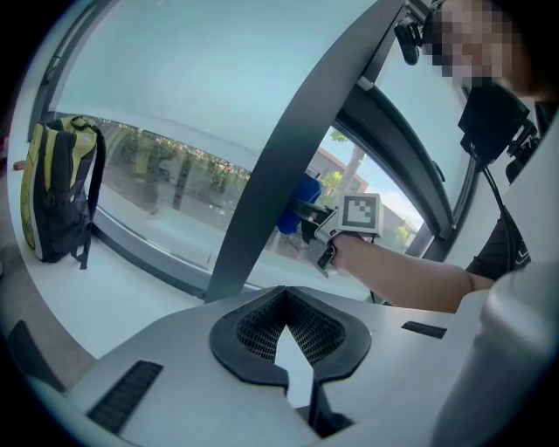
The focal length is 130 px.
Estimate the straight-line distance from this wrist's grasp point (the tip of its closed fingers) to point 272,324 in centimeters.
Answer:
3.6

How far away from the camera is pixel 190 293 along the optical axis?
339 mm

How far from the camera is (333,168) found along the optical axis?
0.361m

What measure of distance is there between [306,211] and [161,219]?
47.4 cm

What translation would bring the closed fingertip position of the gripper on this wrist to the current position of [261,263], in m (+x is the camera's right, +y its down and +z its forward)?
(-0.080, 0.086, 0.345)

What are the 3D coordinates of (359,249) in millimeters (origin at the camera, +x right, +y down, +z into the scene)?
(124, 41, 192)

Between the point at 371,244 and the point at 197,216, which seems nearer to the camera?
the point at 371,244

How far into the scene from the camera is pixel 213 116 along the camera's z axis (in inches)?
9.84

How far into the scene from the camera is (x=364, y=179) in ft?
1.265

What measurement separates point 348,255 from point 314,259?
64 mm

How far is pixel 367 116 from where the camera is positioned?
23.3 cm

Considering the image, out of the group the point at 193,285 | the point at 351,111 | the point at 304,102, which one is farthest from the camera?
the point at 193,285

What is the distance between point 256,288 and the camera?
45.7cm

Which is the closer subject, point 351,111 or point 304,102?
point 304,102

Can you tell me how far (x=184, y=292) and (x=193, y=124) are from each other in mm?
485

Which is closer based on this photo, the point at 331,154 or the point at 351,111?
the point at 351,111

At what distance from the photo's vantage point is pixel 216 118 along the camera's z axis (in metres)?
0.253

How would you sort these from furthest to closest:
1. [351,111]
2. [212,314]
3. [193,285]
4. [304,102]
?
[193,285], [351,111], [304,102], [212,314]

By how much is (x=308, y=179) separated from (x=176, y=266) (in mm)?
473

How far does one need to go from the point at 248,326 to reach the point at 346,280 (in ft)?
2.121

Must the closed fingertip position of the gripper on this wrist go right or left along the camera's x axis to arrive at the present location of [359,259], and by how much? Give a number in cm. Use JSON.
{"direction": "right", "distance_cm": 11.6}

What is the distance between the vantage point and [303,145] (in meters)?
0.187

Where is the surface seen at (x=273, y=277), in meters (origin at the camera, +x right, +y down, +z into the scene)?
(-0.031, 0.206, 0.488)

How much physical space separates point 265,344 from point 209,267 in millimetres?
435

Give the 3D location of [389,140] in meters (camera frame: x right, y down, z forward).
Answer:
(0.283, -0.222, 0.256)

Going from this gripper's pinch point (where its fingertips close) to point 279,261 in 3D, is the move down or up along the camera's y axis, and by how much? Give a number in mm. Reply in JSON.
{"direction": "down", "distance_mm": 83}

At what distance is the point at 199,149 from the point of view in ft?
0.947
